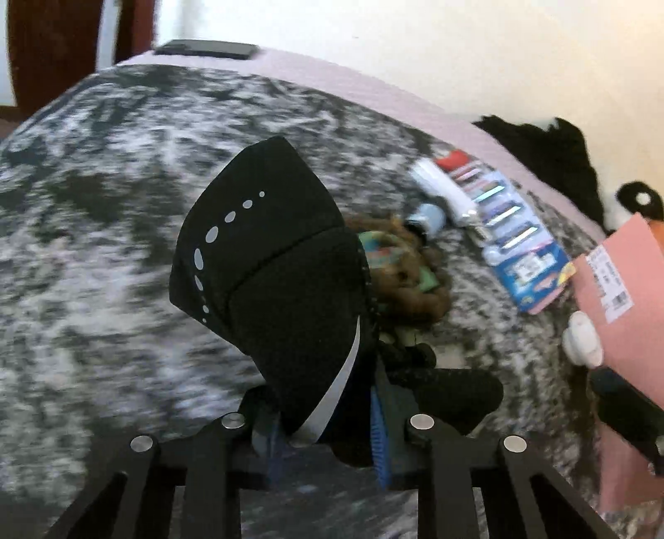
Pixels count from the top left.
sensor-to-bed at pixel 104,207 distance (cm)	13.8
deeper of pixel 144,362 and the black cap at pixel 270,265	pixel 144,362
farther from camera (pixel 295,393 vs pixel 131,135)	pixel 131,135
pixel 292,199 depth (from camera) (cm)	8.3
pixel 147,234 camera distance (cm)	14.1
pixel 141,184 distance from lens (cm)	15.4
